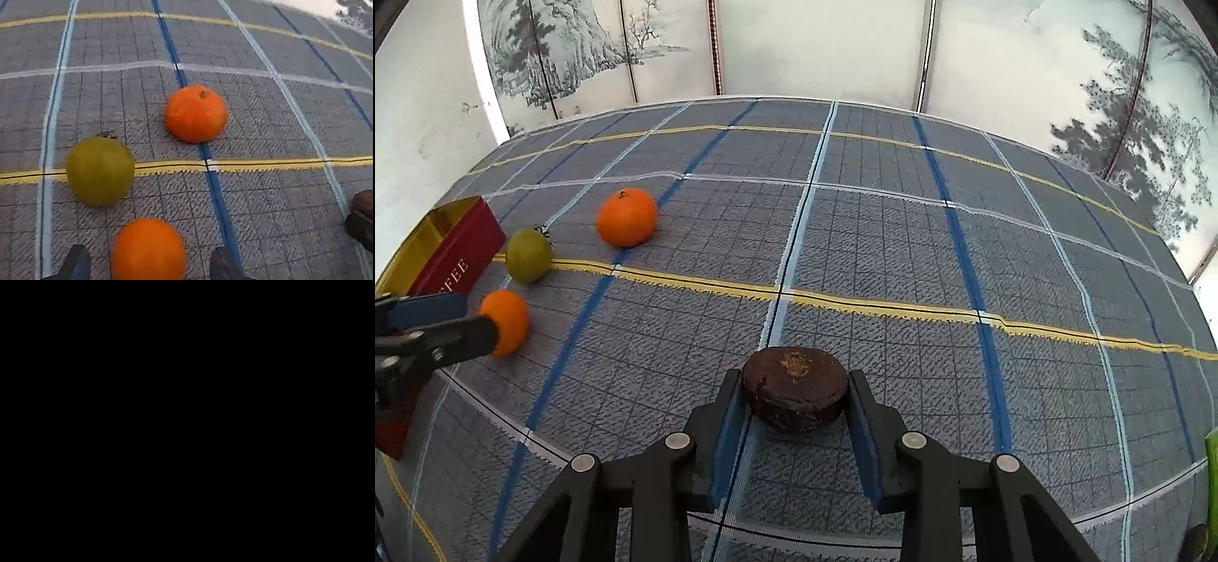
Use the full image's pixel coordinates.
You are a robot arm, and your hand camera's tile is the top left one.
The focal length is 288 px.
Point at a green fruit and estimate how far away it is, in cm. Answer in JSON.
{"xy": [99, 169], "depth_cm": 14.2}
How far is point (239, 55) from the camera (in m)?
0.268
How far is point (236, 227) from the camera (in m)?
0.162
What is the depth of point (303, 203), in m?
0.176
